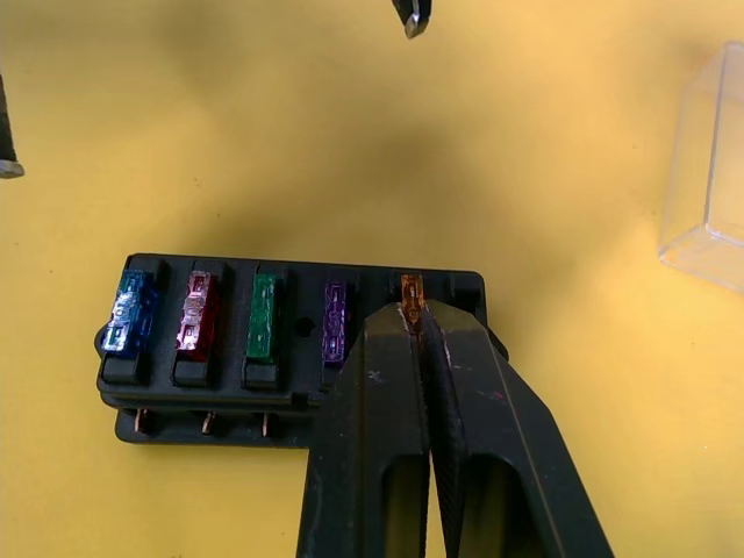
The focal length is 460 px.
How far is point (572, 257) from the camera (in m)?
0.15
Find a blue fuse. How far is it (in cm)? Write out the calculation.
Pixel: (128, 330)
Edge pixels: (120, 354), (145, 272)
Apparent size = sqrt((145 - 120)^2 + (354 - 272)^2) = 86 px
Real size: about 2.1 cm
Distance from the camera = focal length * real size / apparent size = 460 * 2.1 / 86 = 11.2 cm
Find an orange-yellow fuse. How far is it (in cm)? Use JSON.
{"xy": [412, 284], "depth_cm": 11.4}
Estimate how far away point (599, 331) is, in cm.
14.3
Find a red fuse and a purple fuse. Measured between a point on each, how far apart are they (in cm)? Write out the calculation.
Red fuse: pixel (194, 337), depth: about 10.5 cm
Purple fuse: pixel (334, 320), depth: about 11.4 cm
Gap in the image plane: about 3.1 cm
Depth gap = 11.4 - 10.5 = 0.9 cm
Distance = sqrt(gap in the image plane^2 + depth gap^2) = sqrt(3.1^2 + 0.9^2) = 3.2 cm
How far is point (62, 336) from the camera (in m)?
0.12
